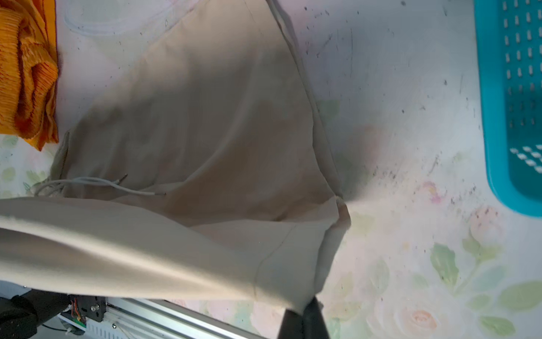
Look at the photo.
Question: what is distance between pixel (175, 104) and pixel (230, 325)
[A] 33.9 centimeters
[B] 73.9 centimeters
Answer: A

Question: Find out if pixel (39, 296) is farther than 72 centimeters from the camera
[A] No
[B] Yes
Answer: A

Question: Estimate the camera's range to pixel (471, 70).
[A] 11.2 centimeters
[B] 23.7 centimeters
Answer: B

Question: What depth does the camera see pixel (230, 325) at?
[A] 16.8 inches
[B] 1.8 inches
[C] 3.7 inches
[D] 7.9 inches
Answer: A

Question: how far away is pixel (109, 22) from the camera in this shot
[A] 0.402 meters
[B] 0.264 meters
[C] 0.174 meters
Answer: A

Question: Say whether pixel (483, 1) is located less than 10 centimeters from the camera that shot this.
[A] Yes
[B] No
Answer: B

